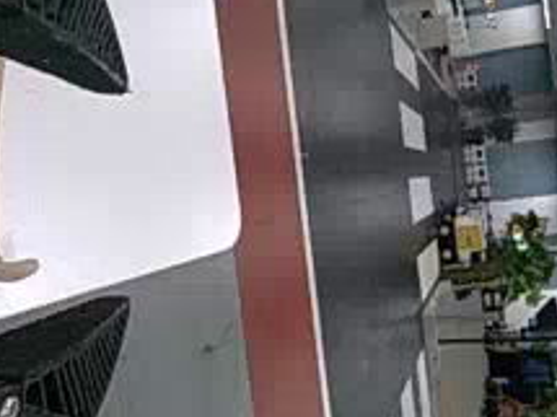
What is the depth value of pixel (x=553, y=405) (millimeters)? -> Close to 9404 mm.
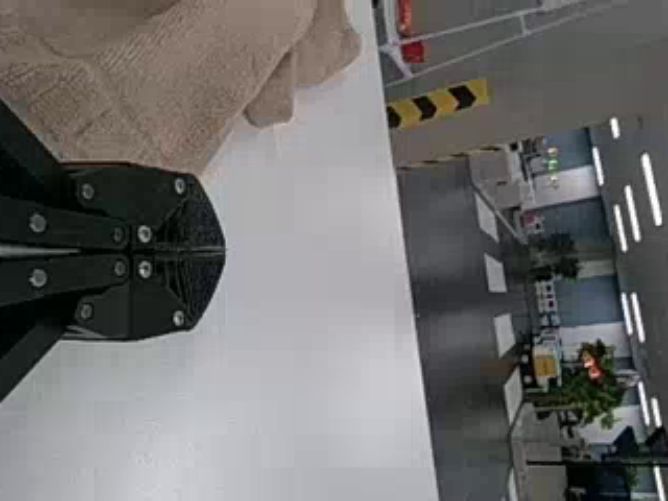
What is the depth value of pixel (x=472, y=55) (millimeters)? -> Close to 2100 mm.
